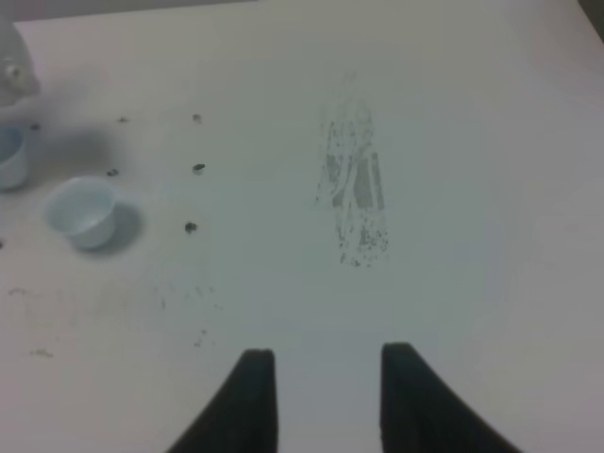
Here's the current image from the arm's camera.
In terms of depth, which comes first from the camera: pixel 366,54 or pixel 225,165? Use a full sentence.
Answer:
Of pixel 366,54 and pixel 225,165, the camera is closer to pixel 225,165.
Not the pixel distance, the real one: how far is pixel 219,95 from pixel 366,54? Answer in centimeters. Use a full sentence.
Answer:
As the crow flies, pixel 219,95 to pixel 366,54 is 16.2 cm.
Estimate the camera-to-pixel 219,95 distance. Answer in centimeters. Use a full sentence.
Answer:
Pixel 219,95 lies at roughly 57.5 cm from the camera.
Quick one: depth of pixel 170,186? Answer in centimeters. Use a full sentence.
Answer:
Measured from the camera, pixel 170,186 is 50.1 cm away.
